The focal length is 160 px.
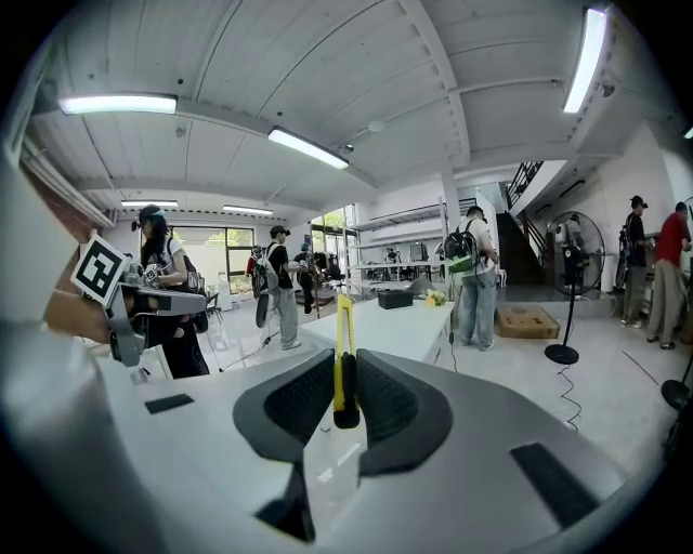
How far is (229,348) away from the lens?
208.6cm

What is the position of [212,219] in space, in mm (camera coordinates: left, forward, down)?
(4175, 4051, -1700)

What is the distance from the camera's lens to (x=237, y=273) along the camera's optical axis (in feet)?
16.197

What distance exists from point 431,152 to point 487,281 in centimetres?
234.4

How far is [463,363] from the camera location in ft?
4.760

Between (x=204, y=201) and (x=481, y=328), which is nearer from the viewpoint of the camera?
(x=481, y=328)

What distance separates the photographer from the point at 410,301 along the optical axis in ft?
3.413

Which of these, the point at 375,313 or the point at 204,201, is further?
the point at 204,201

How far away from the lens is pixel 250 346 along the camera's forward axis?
2166 mm

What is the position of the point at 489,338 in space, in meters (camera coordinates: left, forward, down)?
(-1.624, 1.471, 0.735)

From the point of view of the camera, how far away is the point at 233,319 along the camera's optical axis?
11.351 feet

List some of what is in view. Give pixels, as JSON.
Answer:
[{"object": "yellow utility knife", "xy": [344, 356]}]

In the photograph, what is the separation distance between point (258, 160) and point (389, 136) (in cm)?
210.7

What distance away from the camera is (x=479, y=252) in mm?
1471

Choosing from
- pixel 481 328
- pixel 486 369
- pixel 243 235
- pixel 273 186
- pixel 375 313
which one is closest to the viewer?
pixel 375 313

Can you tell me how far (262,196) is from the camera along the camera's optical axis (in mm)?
3369

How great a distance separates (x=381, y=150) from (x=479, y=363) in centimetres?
328.5

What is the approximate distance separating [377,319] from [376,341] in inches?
9.60
